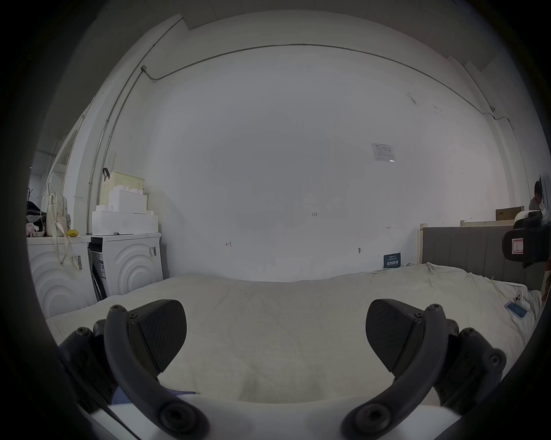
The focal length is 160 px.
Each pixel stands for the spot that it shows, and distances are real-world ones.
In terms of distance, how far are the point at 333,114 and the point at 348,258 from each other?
46.89 inches

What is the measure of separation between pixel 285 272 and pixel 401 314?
3.678ft

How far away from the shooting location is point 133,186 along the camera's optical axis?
1.01 meters

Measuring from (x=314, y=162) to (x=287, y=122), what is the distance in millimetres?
419

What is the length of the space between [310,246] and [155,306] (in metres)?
1.11

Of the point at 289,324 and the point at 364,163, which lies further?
the point at 364,163

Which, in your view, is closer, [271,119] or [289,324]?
[289,324]

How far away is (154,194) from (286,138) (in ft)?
4.26

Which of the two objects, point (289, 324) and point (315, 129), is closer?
point (289, 324)

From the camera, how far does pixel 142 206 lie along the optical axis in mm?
979

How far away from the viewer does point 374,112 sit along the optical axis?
43.72 inches

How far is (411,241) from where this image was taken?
104.6 cm

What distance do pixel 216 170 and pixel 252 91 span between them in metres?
0.85

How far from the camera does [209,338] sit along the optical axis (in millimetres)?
409

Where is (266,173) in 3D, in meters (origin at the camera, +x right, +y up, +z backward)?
(-0.071, 0.347, -1.168)

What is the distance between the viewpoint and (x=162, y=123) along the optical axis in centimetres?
129.2

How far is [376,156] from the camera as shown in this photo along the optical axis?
1.10m

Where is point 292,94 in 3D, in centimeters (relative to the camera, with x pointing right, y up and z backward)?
(14.6, 114.0, -117.6)

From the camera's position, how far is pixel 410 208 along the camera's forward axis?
1060 mm

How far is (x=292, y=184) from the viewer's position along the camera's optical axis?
1.15 metres

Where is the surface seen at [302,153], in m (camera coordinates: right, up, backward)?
(0.200, 0.506, -1.151)
